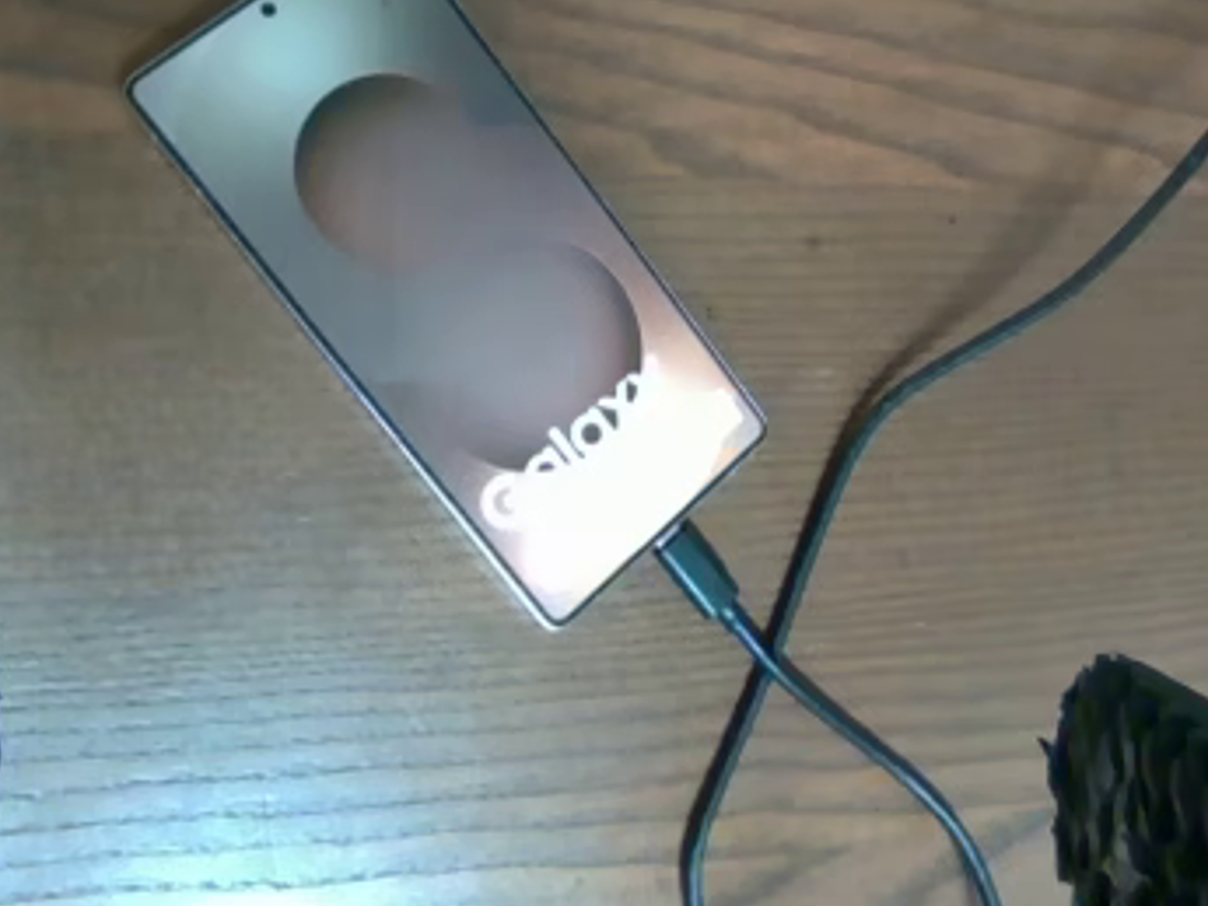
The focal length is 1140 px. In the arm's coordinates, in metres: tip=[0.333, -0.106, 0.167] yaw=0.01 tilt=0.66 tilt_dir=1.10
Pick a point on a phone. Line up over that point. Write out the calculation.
Phone: pixel (341, 113)
Where the gripper would land: (256, 556)
Error right in the image ≈ 0.014 m
Error up in the image ≈ 0.102 m
Image right, in the arm's axes = (cos(yaw), sin(yaw)) = (cos(0.01), sin(0.01)) = (1.000, 0.010)
Image up, in the arm's axes = (-sin(yaw), cos(yaw)) = (-0.010, 1.000)
Move = error right * image right + error up * image up = 0.014 * (1.000, 0.010) + 0.102 * (-0.010, 1.000) = (0.013, 0.102) m
Goal = tip + move = (0.333, -0.106) + (0.013, 0.102) = (0.346, -0.004) m
Length of the move = sqrt(0.013^2 + 0.102^2) = 0.103 m
Lined up before the move (within 0.02 m)? 0.103 >= 0.02, so no
